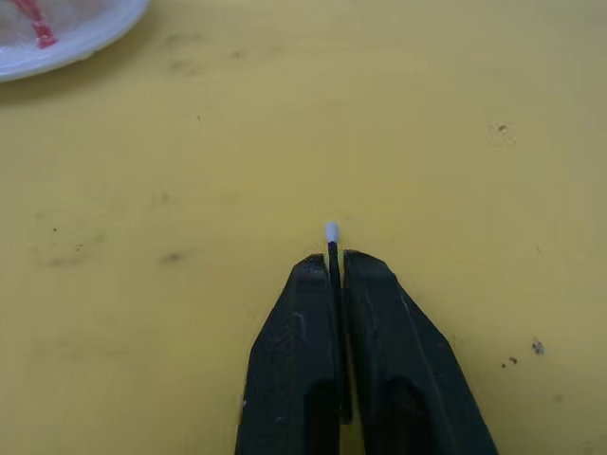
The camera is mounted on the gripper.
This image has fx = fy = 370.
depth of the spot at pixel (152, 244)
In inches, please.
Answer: 4.5 inches
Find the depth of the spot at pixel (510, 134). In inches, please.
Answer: 5.7 inches
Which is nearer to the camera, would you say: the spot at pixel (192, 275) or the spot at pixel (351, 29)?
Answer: the spot at pixel (192, 275)
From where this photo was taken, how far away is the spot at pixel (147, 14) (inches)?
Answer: 7.6 inches
